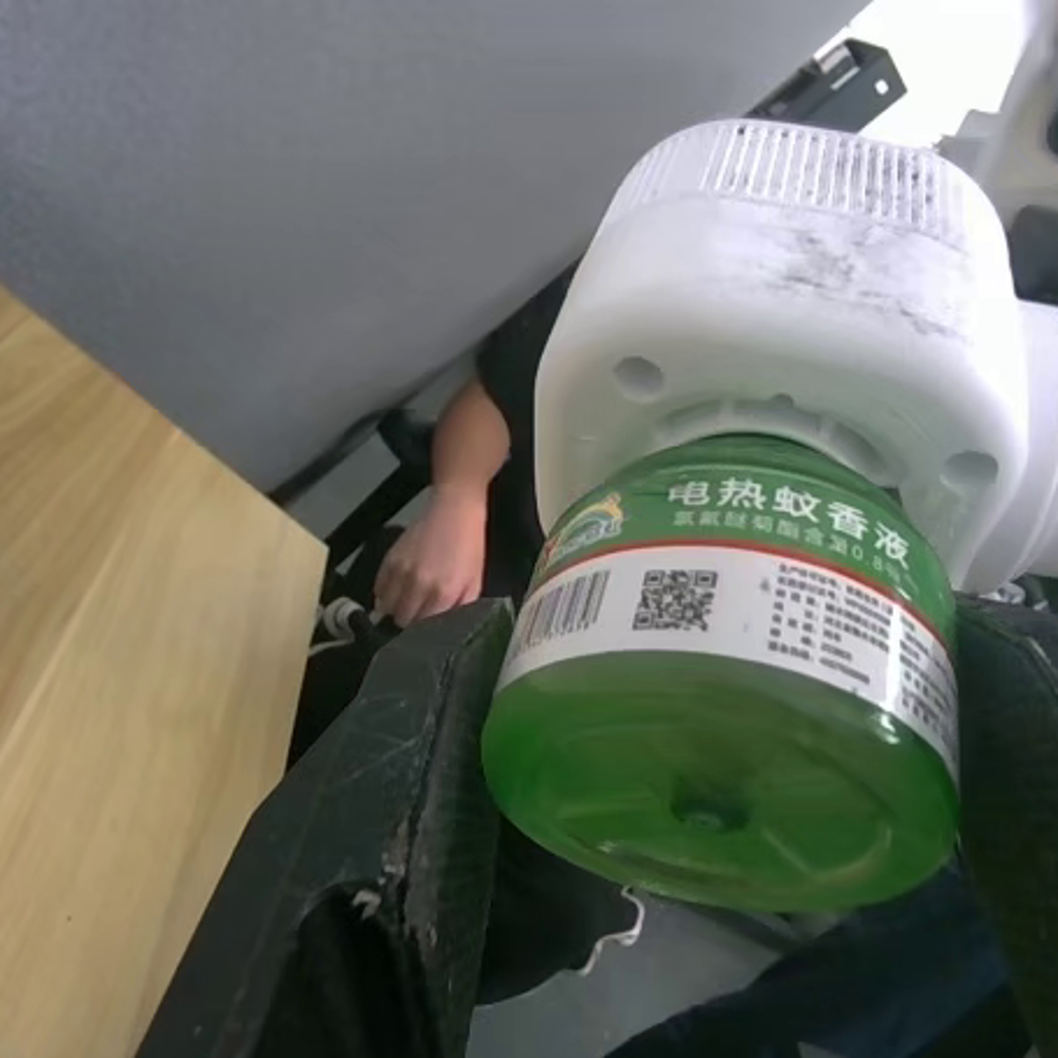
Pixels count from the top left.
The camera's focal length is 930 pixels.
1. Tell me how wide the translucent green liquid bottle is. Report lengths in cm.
3.7 centimetres.
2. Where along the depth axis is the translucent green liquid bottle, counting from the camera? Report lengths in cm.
6.9 centimetres.
